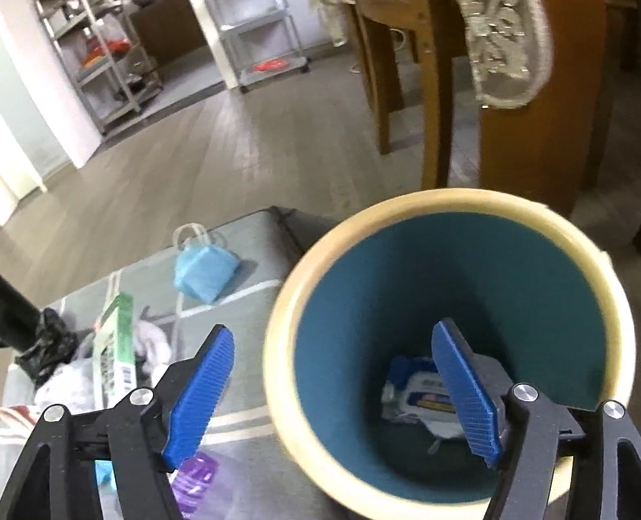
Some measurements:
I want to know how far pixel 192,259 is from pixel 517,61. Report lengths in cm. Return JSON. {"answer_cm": 34.1}
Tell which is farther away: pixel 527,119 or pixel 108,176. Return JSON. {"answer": "pixel 108,176"}
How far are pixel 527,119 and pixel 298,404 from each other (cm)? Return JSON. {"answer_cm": 29.0}
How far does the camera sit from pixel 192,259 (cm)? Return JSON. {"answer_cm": 30.6}
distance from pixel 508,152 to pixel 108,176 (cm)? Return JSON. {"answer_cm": 160.5}
